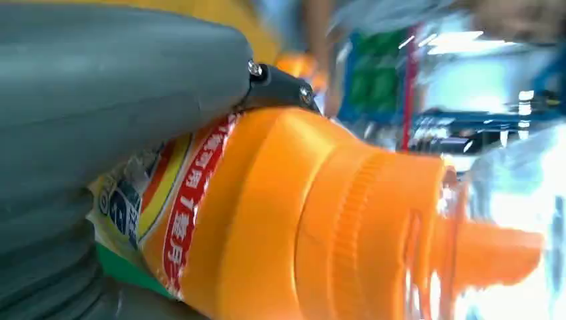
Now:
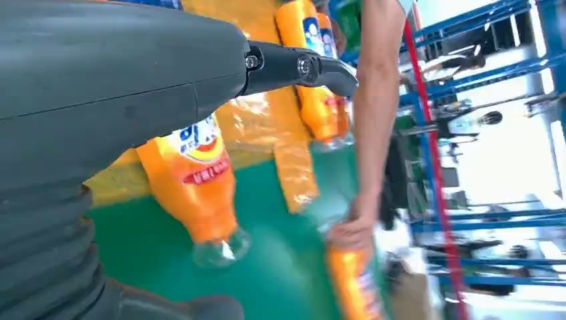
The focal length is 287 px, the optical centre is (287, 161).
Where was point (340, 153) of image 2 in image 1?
hidden
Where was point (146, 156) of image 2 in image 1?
hidden
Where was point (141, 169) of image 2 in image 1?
hidden
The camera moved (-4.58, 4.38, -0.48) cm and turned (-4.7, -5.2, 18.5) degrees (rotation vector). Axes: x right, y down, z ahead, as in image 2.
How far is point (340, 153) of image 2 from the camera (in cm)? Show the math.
Match in image 1: hidden, so can't triangulate
Estimated depth ≈ 77.3 cm
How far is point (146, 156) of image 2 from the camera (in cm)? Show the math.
Match in image 1: hidden, so can't triangulate
Estimated depth ≈ 25.7 cm
